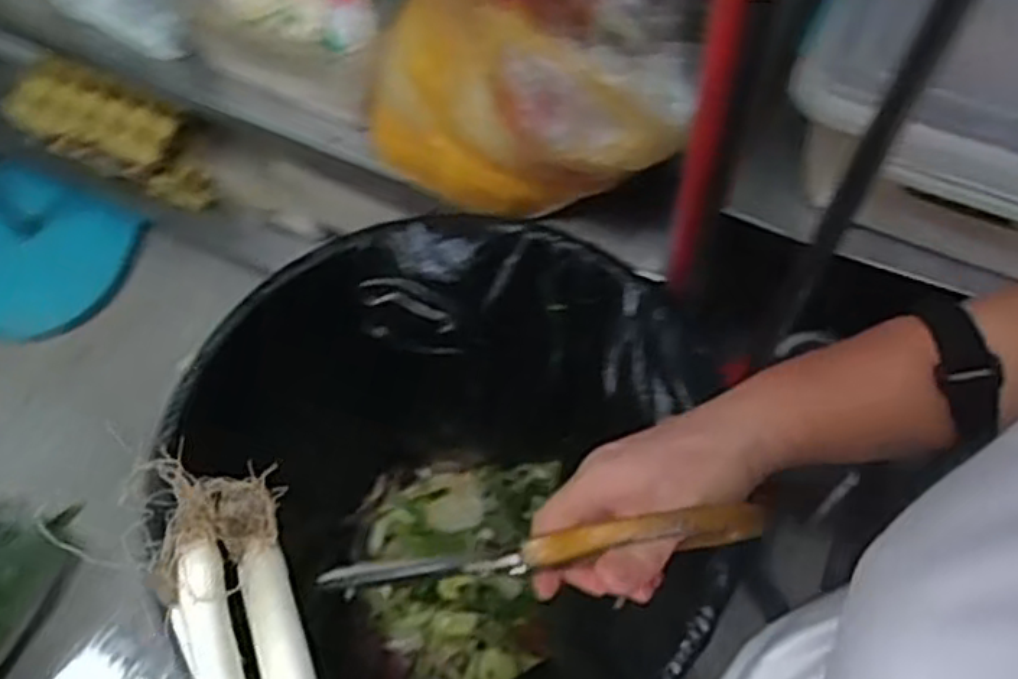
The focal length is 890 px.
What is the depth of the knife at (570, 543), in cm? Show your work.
Opposite edges: (319, 582), (765, 517)
True span across the line of sight ≈ 20.4 cm
Span in the image = √((765 − 319)² + (582 − 517)²) = 451 px
Depth = focal length × true span / span in the image = 890 × 20.4 / 451 = 40.3 cm
